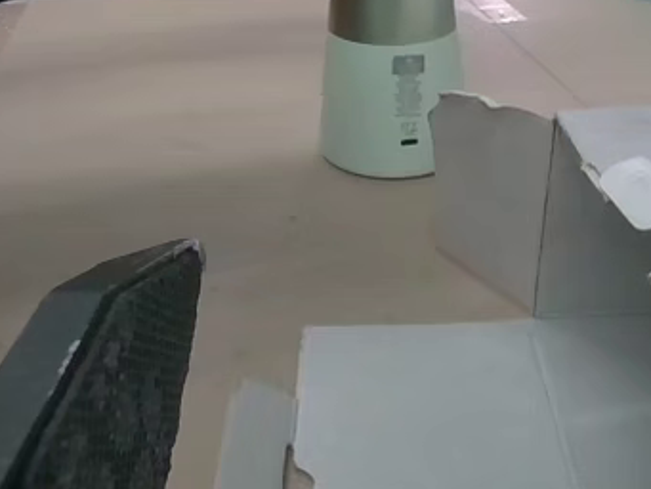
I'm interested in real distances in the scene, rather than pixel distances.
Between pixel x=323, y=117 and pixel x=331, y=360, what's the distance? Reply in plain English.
approx 155 millimeters

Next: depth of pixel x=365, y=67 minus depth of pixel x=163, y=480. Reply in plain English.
Just about 250 millimeters.

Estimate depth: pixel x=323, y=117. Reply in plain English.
Roughly 372 millimeters.

